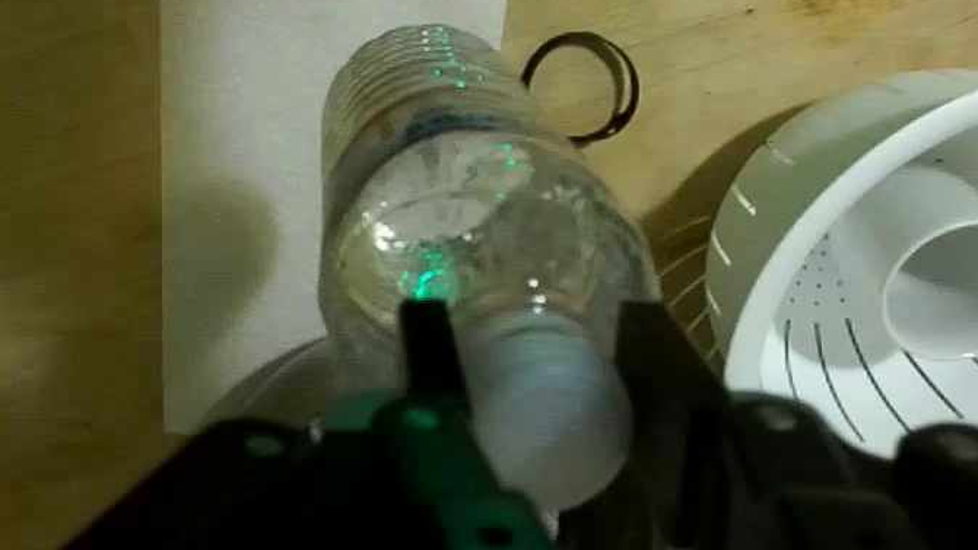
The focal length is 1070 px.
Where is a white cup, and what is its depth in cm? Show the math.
Position in the image: (950, 264)
Edges: (920, 355), (977, 190)
Size in pixels = √((977 − 920)² + (355 − 190)²) = 175 px
Actual size ≈ 9.1 cm
Distance = focal length × actual size / size in pixels = 1070 × 9.1 / 175 = 55.6 cm
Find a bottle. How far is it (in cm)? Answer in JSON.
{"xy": [478, 225], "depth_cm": 19.3}
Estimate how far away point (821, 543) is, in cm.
9.6
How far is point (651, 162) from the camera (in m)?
0.60
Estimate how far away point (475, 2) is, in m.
0.55
